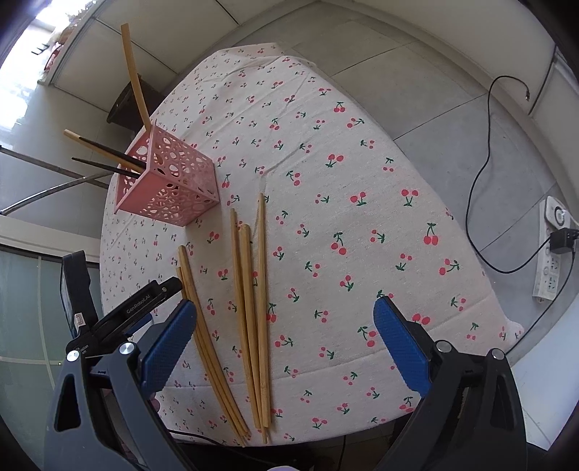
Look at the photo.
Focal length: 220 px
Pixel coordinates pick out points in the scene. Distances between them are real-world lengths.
Query: Straight-line distance, pixel column 284, row 236 to pixel column 276, row 343? Tell me briefly.
Result: Roughly 3.9 inches.
Query: Using depth, how far is pixel column 362, row 269 from pixel column 404, row 236? Tell me briefly.
Result: Looks like 1.7 inches.
Query: Say which is nearer to the lens: pixel column 400, row 357 or pixel column 251, row 205. Tell me briefly.
Result: Pixel column 400, row 357, by the look of it.
Query: I'd like the distance from the camera to pixel column 276, row 343. Tell me briefly.
Result: Depth: 7.4 inches.
Query: What's the camera's distance to pixel column 284, row 236? Tell me briefly.
Result: It's 8.0 inches away.
Query: how far between pixel column 400, row 357 and pixel column 335, row 269
Tell me briefly.
Result: Looks like 4.2 inches.
Query: Checking: how far is pixel column 335, row 269 from my camera right now? Tell me briefly.
Result: 7.0 inches or so.
